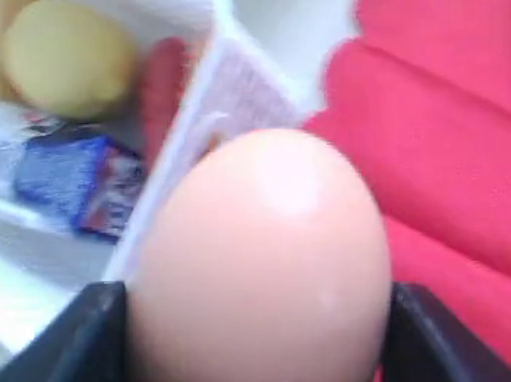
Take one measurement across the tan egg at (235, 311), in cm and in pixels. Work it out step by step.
True size ≈ 3.9 cm
Edge pixels: (129, 311), (387, 311)
Size in pixels = 387 - 129 = 258 px
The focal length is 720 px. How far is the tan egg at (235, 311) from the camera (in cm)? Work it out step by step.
Depth = focal length × true size / size in pixels = 720 × 3.9 / 258 = 10.9 cm
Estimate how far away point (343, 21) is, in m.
0.320
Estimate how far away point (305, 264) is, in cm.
10.1
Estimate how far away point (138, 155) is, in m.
0.323
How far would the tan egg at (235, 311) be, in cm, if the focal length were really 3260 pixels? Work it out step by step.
Depth = focal length × true size / size in pixels = 3260 × 3.9 / 258 = 49.3 cm
